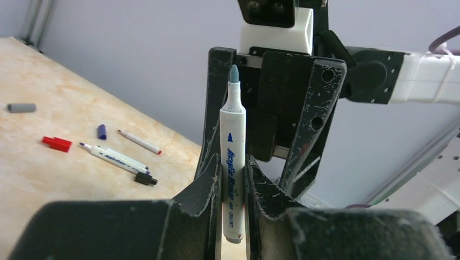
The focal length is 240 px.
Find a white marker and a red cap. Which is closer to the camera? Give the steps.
White marker: at (232, 118), depth ~ 11.0 cm
Red cap: at (58, 143), depth ~ 32.1 cm
Compare the depths: 11.0 < 32.1
Closer: white marker
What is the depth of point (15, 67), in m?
0.407
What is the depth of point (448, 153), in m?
0.342
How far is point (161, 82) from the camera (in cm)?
59.9
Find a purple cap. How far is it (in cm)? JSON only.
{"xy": [101, 128], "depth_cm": 40.3}
